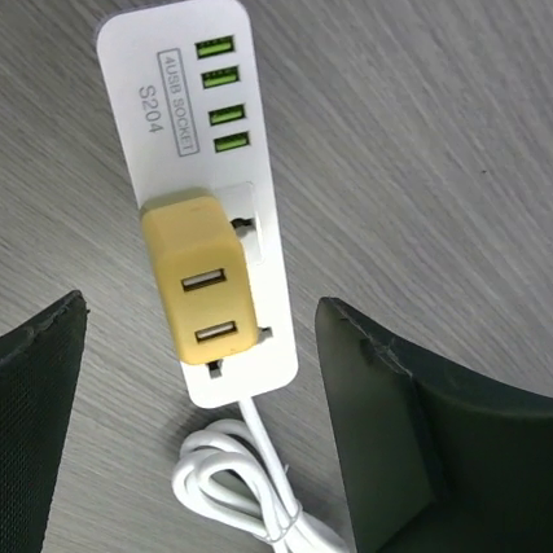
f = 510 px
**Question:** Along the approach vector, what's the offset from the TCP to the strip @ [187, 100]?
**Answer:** 5.9 centimeters

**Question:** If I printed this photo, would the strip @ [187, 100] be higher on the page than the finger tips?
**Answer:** yes

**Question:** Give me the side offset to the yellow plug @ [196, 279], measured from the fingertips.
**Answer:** 0.2 centimeters to the left

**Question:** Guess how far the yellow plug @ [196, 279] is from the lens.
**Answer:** 14.1 centimeters

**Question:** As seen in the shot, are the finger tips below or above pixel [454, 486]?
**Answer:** above

